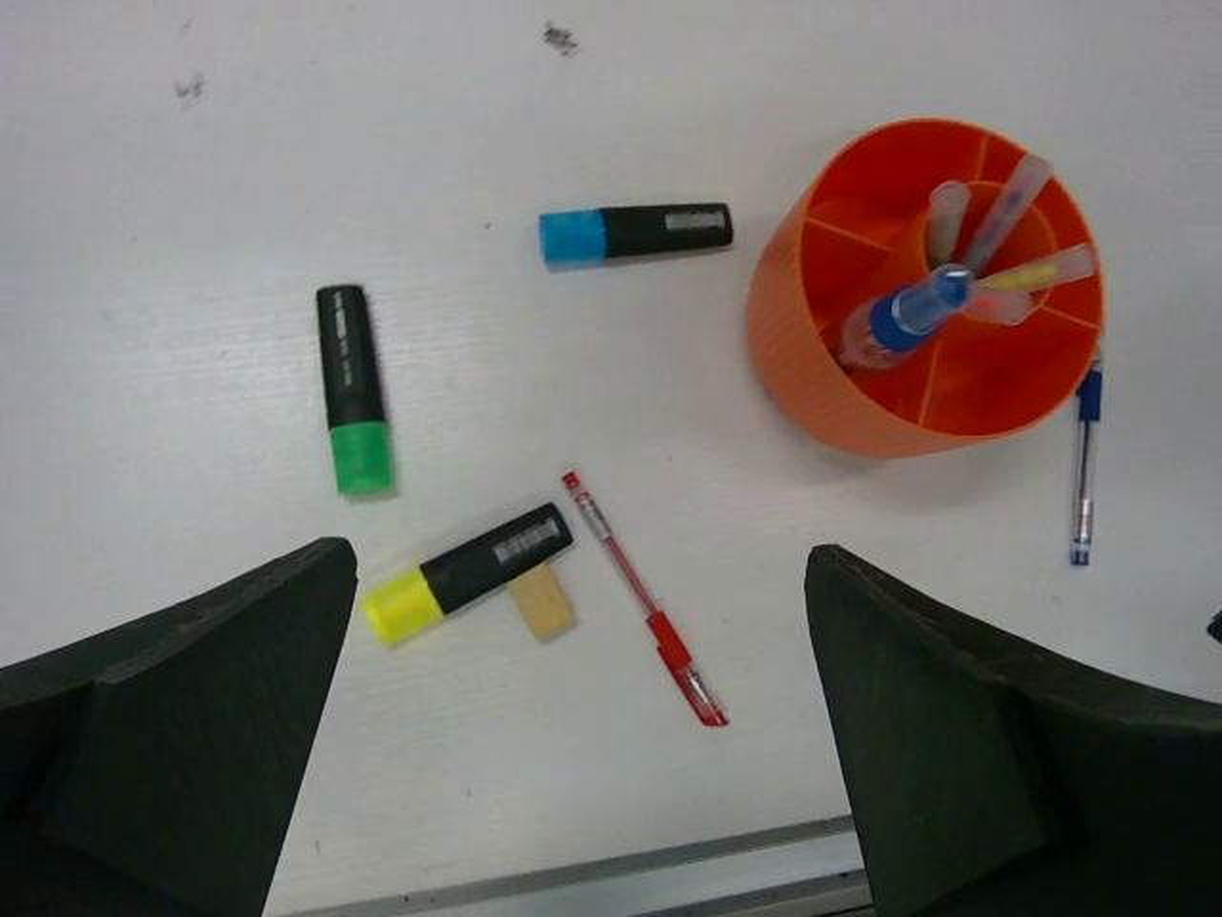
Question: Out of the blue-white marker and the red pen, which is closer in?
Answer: The blue-white marker.

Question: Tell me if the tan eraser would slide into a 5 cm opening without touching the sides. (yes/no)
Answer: Yes.

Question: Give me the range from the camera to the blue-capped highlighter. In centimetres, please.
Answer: 39.1 cm.

